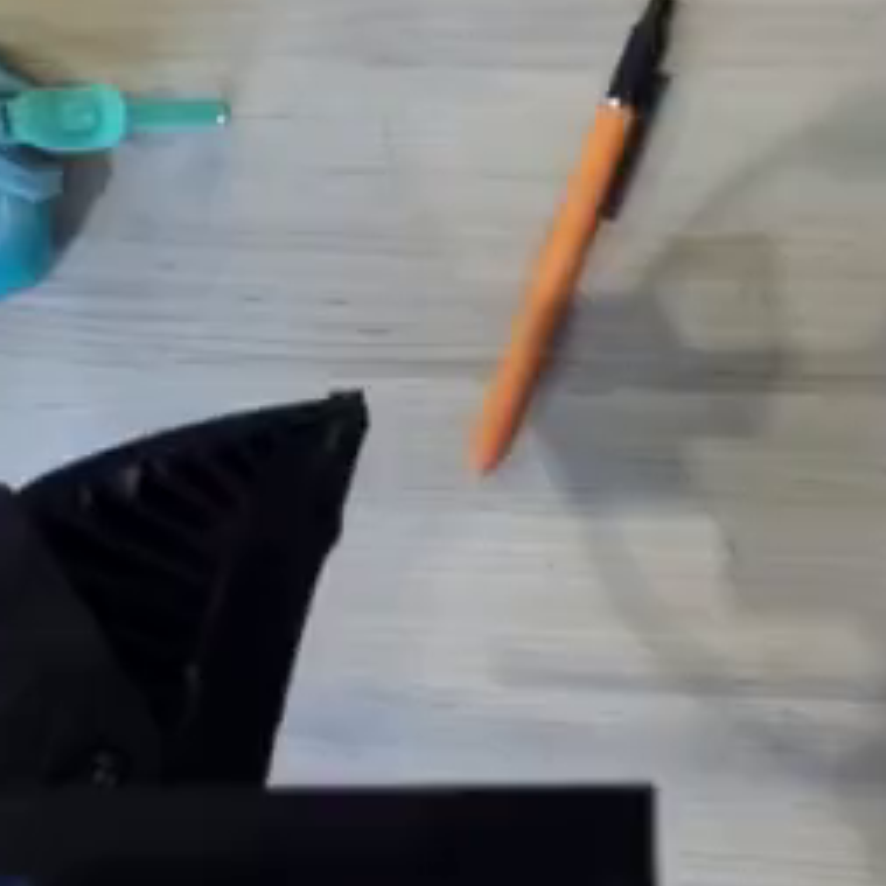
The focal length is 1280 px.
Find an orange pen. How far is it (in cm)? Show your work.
Location: (635, 89)
Edges: (478, 471), (671, 1)
Size in the image = √((671 − 478)² + (471 − 1)²) = 508 px
True size ≈ 14.4 cm
Depth = focal length × true size / size in the image = 1280 × 14.4 / 508 = 36.3 cm
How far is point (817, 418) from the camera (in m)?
0.364
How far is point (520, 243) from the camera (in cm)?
37.1
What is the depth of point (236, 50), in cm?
37.6
